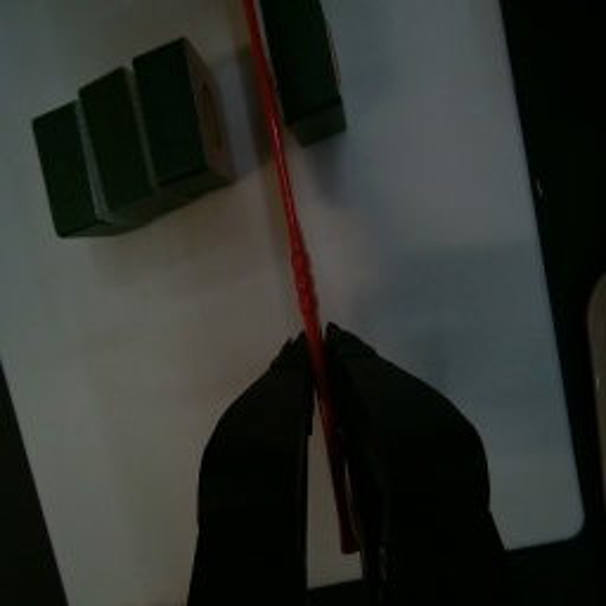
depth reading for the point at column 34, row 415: 20.9cm
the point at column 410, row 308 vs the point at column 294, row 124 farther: The point at column 410, row 308
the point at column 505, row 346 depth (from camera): 16.2cm
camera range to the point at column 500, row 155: 15.6cm
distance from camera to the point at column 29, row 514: 21.6cm
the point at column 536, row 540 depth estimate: 16.6cm
